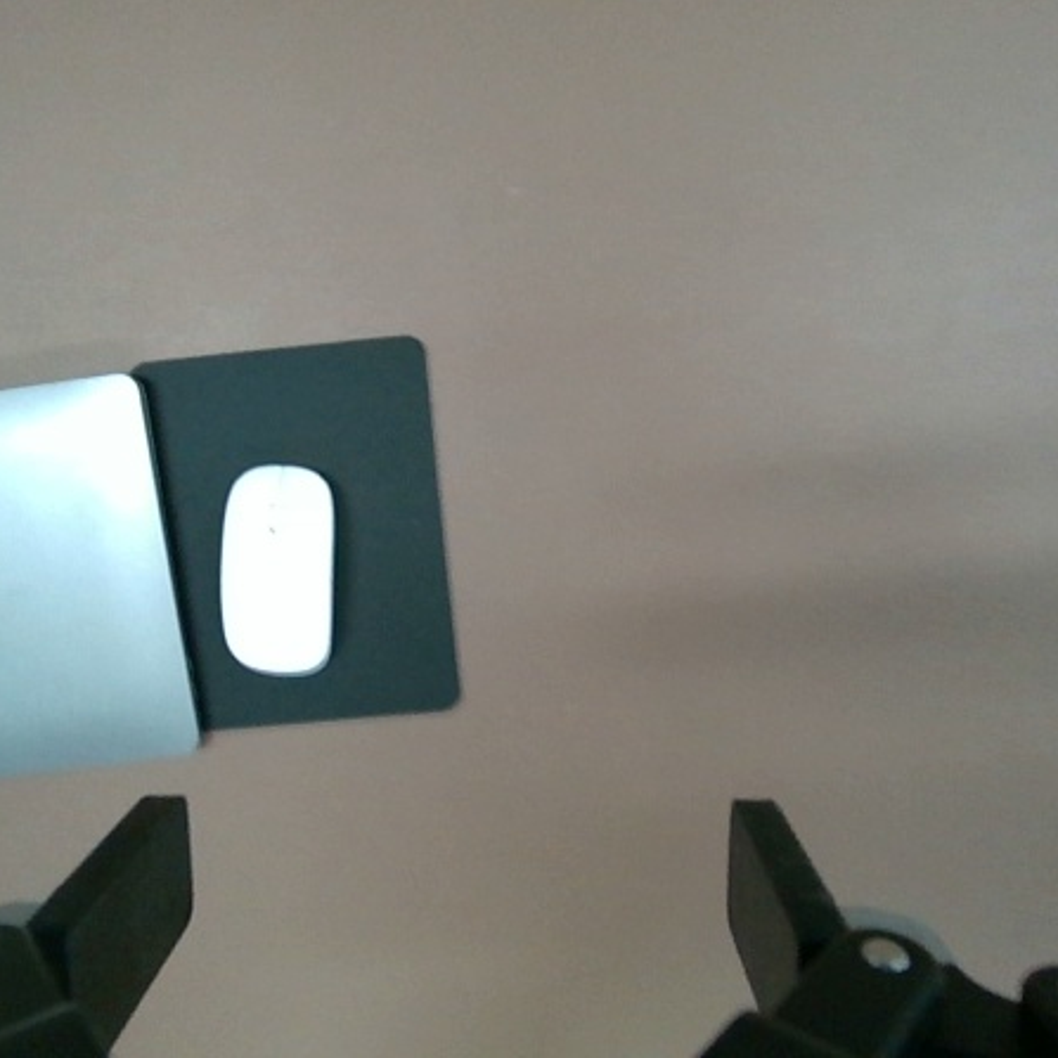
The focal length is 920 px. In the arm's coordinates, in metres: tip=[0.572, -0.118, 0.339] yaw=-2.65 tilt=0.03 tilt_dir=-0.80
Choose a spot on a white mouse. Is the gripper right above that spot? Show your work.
White mouse: pixel (280, 507)
Where the gripper would land: (504, 578)
Offset right in the picture ~ -0.117 m
Offset up in the picture ~ 0.042 m
Picture right, in the arm's axes = (cos(yaw), sin(yaw)) = (cos(-2.65), sin(-2.65)) = (-0.882, -0.472)
Picture up, in the arm's axes = (-sin(yaw), cos(yaw)) = (0.472, -0.882)
Move = offset right * picture right + offset up * picture up = -0.117 * (-0.882, -0.472) + 0.042 * (0.472, -0.882) = (0.123, 0.018) m
Goal = tip + move = (0.572, -0.118) + (0.123, 0.018) = (0.695, -0.100) m
Distance to move = sqrt(0.123**2 + 0.018**2) = 0.124 m
Lined up (within 0.02 m)? 0.124 >= 0.02, so no
